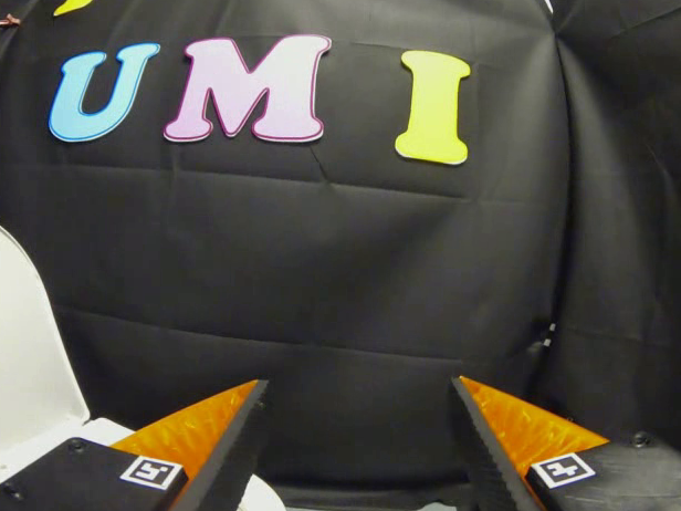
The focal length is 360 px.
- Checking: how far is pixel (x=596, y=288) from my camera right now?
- ~26.4 inches
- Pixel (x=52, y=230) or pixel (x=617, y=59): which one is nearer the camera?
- pixel (x=617, y=59)
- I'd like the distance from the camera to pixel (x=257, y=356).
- ~28.9 inches
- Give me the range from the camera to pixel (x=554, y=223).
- ~30.0 inches
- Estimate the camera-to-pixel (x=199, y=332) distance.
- ~28.8 inches
